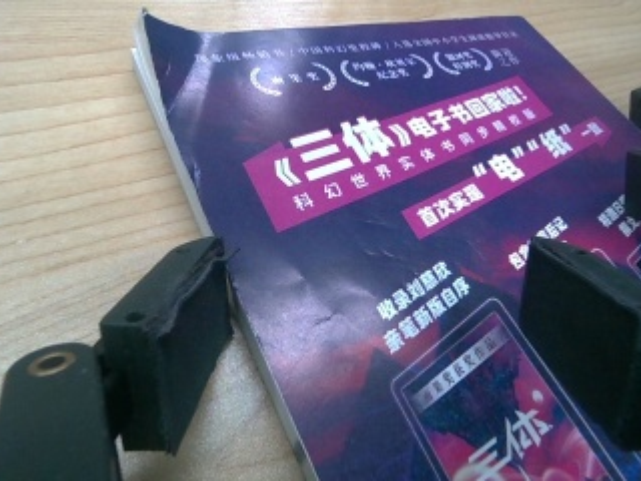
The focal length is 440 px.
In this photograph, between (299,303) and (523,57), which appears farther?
(523,57)

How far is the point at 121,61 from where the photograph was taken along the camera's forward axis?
14.5cm

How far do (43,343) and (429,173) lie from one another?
11.4 centimetres

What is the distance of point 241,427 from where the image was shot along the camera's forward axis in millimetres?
97

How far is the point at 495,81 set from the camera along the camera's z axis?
0.580 ft

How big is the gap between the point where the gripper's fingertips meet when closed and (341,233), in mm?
12

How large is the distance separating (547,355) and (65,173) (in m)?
0.128

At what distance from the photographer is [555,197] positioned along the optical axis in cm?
14.8

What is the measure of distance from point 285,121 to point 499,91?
3.77 inches

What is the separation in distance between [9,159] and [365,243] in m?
0.098

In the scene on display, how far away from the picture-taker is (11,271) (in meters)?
0.102

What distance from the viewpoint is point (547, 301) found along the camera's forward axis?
0.087 metres

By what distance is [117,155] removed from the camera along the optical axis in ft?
0.411

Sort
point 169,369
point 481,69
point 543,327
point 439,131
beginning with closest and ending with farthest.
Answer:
1. point 169,369
2. point 543,327
3. point 439,131
4. point 481,69

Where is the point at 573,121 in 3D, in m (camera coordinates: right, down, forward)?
(0.105, -0.049, 0.176)

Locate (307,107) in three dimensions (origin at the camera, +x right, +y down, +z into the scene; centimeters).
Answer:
(-0.4, -4.3, 13.9)

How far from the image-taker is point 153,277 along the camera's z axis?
2.96 inches

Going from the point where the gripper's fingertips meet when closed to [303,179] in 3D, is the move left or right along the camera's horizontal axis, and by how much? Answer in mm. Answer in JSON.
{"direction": "left", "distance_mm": 18}

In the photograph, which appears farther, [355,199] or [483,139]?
[483,139]

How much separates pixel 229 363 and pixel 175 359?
3.8 cm

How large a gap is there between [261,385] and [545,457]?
0.068m

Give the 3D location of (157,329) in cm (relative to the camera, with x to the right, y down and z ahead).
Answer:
(-2.4, 1.3, 6.3)

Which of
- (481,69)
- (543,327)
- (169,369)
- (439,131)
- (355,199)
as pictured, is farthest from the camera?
(481,69)

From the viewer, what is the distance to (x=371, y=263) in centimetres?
11.4

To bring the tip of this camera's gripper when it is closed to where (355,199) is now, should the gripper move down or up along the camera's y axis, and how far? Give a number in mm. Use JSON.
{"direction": "up", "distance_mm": 18}

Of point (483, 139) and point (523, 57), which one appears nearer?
point (483, 139)

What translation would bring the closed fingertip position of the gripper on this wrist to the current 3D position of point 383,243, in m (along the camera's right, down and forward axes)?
(0.004, -0.006, 0.006)
